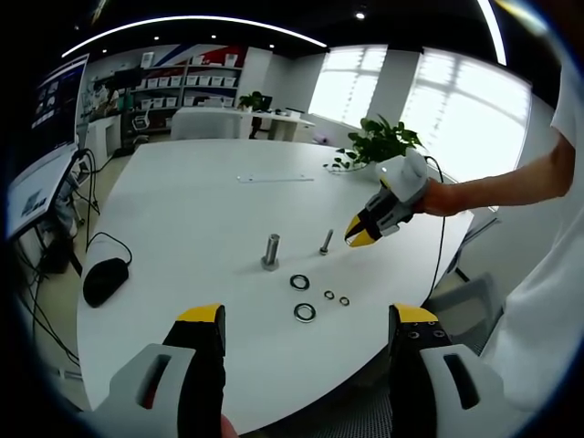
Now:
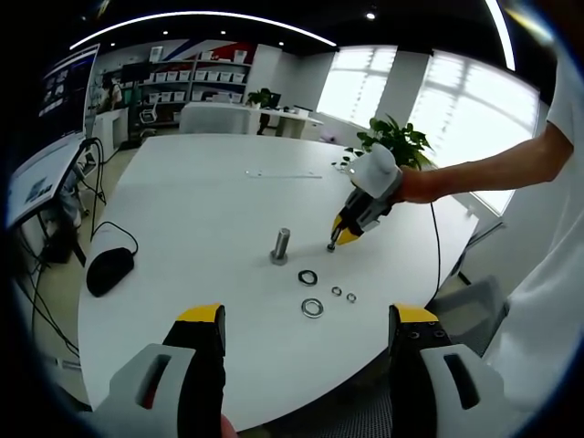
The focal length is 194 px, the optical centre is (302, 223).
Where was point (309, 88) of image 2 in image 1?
[301, 89]
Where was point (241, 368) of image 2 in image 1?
[235, 374]
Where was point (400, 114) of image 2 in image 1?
[391, 113]
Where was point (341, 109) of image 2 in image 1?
[333, 110]
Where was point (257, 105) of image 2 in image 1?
[249, 108]
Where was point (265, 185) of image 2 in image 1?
[257, 190]
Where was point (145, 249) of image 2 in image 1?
[139, 259]
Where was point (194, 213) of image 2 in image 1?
[186, 220]
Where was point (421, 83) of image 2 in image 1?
[412, 81]
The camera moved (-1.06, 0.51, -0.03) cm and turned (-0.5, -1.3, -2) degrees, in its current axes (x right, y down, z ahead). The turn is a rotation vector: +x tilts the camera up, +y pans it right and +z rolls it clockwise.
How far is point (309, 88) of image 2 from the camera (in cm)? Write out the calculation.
Same point in image 1: (301, 89)
Lens distortion: too large to triangulate
Depth ≈ 391.5 cm
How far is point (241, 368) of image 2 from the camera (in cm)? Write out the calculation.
Same point in image 1: (235, 374)
Lens distortion: too large to triangulate
Depth ≈ 18.2 cm
